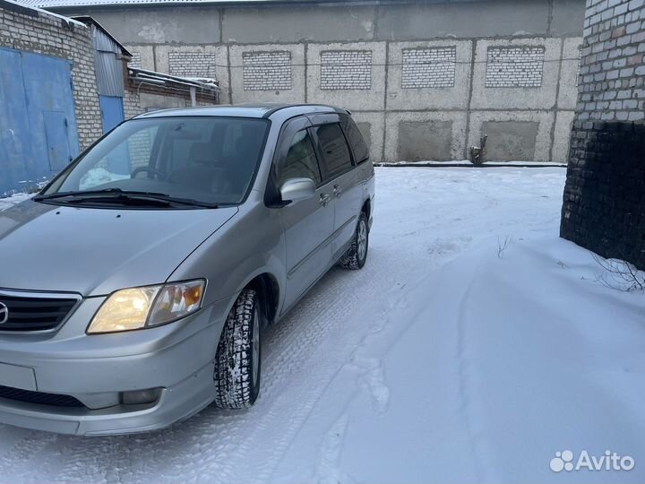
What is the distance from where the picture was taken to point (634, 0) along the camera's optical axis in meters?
4.45

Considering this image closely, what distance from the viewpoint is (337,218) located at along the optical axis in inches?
168

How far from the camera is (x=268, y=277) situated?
117 inches

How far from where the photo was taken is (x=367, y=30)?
17625mm

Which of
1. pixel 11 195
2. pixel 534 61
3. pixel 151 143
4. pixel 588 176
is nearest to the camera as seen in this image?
pixel 151 143

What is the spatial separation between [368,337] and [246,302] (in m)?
1.29

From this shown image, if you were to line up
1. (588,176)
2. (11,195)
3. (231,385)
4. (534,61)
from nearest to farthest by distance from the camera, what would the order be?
(231,385)
(588,176)
(11,195)
(534,61)

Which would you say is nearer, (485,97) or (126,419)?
(126,419)

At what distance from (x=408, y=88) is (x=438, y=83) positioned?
108cm

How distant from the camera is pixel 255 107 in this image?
3.82 m

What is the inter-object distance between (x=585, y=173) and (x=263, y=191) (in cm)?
398

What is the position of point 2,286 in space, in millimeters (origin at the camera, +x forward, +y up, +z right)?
(2125, -197, -1422)

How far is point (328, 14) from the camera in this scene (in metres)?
17.7

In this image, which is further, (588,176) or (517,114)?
(517,114)

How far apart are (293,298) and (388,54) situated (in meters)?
16.4

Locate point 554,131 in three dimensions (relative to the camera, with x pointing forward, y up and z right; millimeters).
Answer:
(17562, 4060, 8531)

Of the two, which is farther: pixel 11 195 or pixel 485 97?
pixel 485 97

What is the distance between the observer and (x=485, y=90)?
17547mm

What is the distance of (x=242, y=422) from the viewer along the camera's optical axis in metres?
2.65

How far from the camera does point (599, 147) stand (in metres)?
4.96

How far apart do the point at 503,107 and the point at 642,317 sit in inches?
625

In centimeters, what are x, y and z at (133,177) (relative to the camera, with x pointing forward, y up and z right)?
(331, 45, -131)

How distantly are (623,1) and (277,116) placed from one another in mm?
3660
